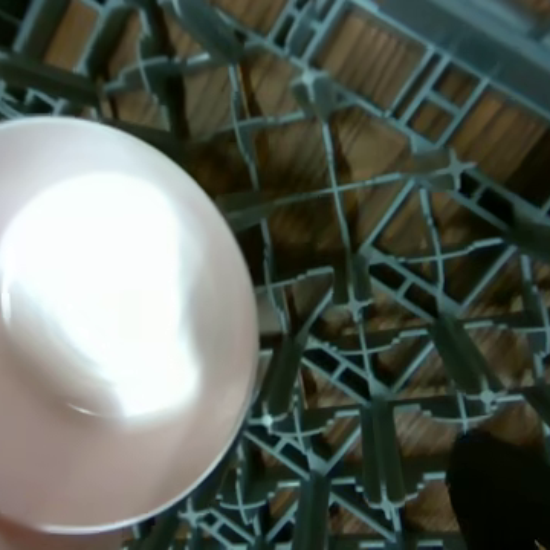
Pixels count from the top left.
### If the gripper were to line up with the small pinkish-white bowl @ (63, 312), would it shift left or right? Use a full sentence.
The small pinkish-white bowl @ (63, 312) is positioned to the gripper's left.

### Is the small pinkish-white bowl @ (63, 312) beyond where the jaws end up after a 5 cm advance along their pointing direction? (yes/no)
Yes

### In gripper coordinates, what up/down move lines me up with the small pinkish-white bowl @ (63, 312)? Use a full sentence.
The up/down move of the end effector in its own frame that lines it up with the small pinkish-white bowl @ (63, 312) is 2.2 cm down.

